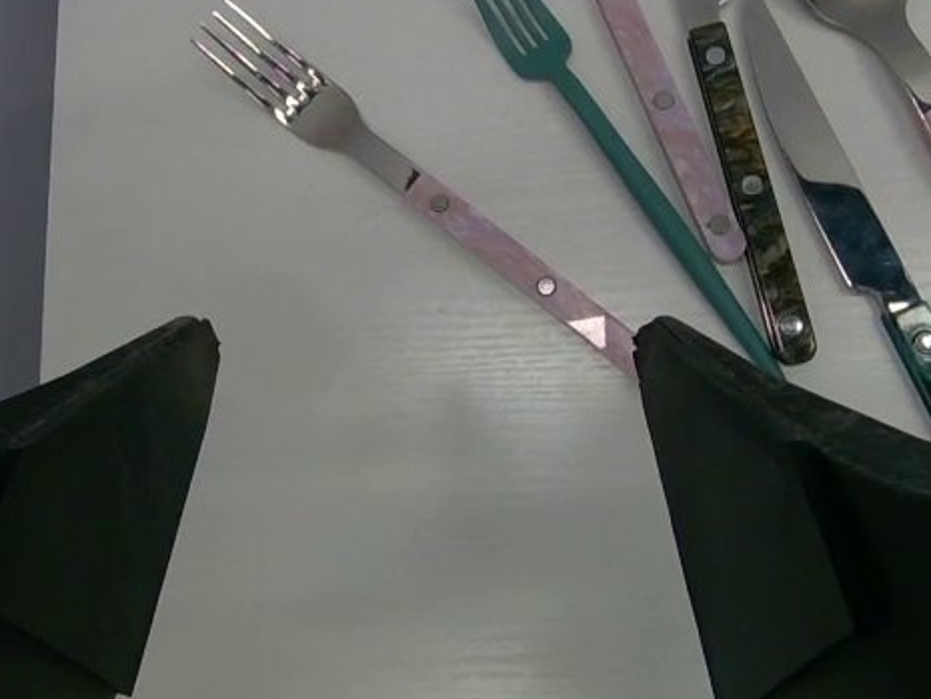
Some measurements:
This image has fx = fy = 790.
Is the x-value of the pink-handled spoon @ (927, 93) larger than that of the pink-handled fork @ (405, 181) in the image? yes
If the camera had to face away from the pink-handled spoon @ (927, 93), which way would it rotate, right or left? left
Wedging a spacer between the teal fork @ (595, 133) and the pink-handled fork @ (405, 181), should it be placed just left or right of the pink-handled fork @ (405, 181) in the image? right
